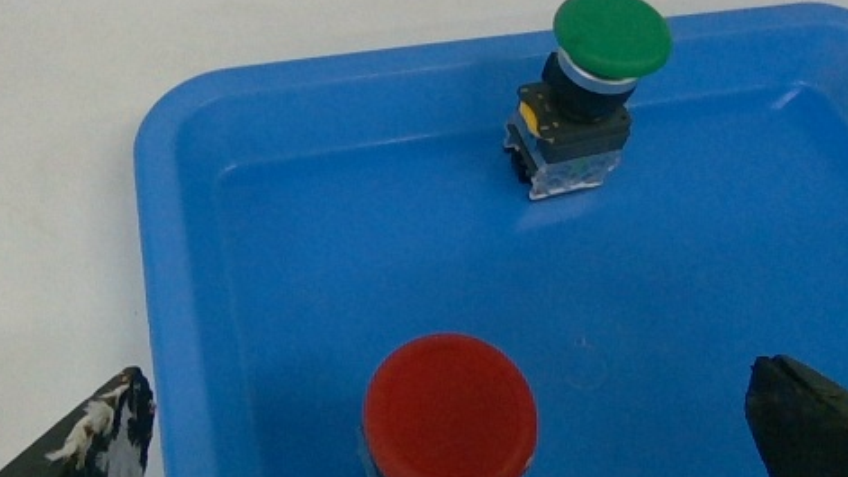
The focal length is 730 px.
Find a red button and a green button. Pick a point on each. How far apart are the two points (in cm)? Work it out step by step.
Red button: pixel (451, 418), depth ~ 15.6 cm
Green button: pixel (607, 38), depth ~ 22.8 cm
Difference across the image ~ 11.5 cm
Depth difference = 22.8 - 15.6 = 7.2 cm
Straight-line distance = sqrt(difference across the image**2 + depth difference**2) = sqrt(11.5**2 + 7.2**2) = 13.6 cm
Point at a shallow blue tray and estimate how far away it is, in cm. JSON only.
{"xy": [252, 317], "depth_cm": 24.7}
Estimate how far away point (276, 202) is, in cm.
27.2
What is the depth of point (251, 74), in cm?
26.8
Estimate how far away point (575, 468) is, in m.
0.230
